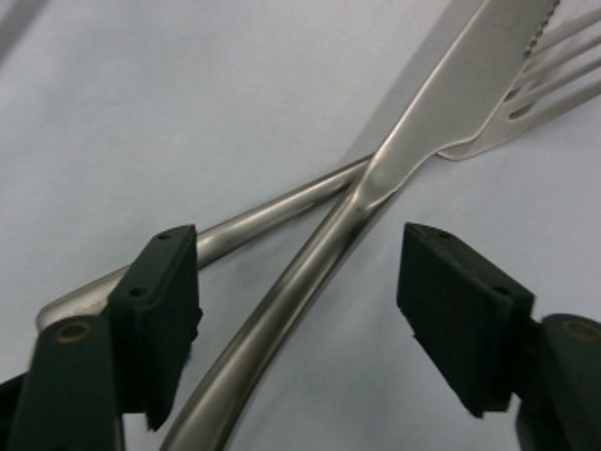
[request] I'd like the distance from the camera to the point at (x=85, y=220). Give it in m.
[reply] 0.121 m
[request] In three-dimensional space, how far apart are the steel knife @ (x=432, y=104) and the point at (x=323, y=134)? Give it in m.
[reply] 0.033 m
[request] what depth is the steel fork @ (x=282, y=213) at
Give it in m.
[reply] 0.125 m
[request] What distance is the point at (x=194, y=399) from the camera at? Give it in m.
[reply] 0.124 m
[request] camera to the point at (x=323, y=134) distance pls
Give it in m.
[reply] 0.126 m
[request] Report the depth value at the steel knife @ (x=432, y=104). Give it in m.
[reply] 0.125 m
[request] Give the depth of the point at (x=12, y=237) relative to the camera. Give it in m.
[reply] 0.119 m
